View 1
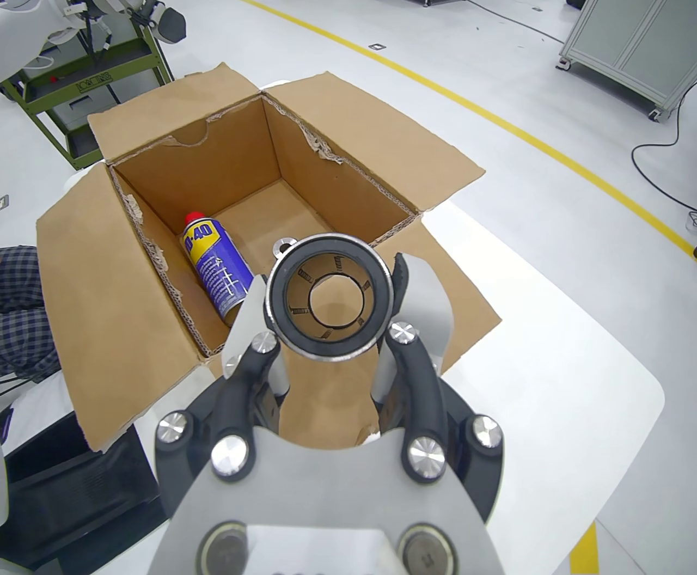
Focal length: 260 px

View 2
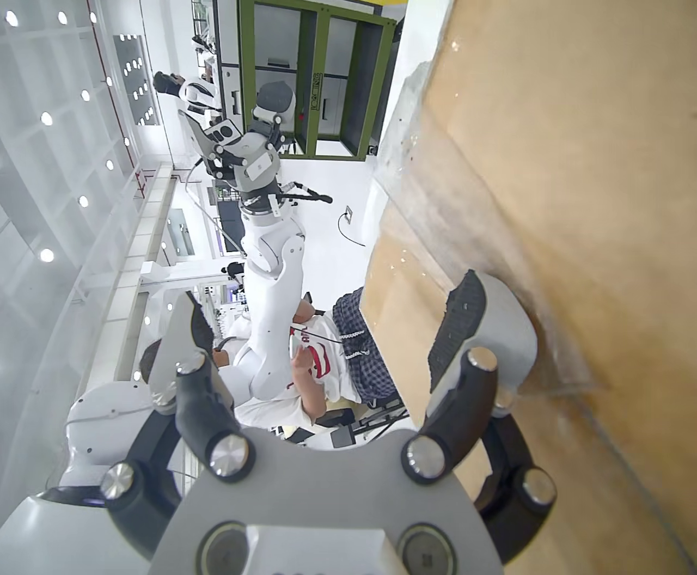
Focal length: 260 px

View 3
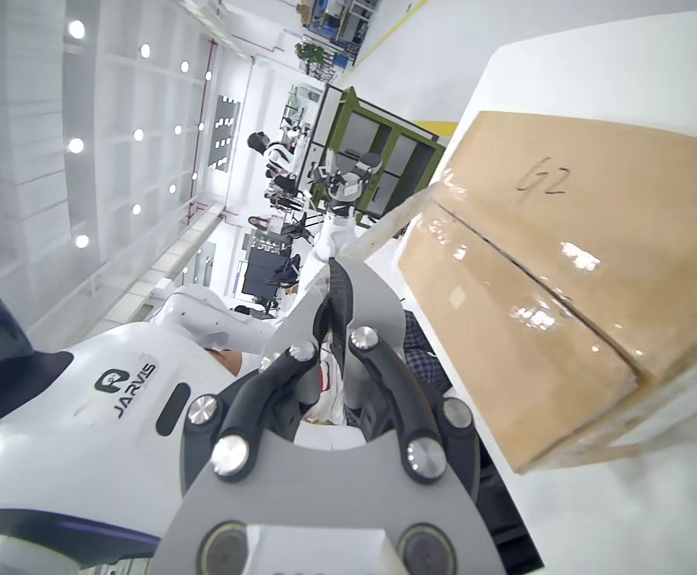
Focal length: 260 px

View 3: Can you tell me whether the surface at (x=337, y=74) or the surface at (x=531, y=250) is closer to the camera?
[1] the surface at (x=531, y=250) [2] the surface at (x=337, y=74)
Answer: [1] the surface at (x=531, y=250)
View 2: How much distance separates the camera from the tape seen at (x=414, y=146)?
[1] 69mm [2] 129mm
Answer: [2] 129mm
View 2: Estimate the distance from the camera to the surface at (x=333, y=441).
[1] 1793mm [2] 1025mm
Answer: [2] 1025mm
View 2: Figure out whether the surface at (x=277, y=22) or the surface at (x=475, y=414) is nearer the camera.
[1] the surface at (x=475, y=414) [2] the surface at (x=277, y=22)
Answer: [1] the surface at (x=475, y=414)
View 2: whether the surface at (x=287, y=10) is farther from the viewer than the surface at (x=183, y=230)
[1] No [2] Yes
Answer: [1] No
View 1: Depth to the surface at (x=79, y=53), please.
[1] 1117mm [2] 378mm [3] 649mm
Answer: [1] 1117mm
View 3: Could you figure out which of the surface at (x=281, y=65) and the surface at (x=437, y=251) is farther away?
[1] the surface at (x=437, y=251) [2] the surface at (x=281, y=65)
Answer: [2] the surface at (x=281, y=65)
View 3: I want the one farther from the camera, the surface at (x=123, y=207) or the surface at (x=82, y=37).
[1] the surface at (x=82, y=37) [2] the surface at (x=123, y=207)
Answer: [2] the surface at (x=123, y=207)
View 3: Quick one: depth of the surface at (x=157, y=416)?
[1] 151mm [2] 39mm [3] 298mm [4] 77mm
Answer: [3] 298mm
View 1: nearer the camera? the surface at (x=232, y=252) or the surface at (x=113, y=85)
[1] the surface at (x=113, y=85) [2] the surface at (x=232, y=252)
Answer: [2] the surface at (x=232, y=252)
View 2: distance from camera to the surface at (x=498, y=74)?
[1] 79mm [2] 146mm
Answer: [1] 79mm
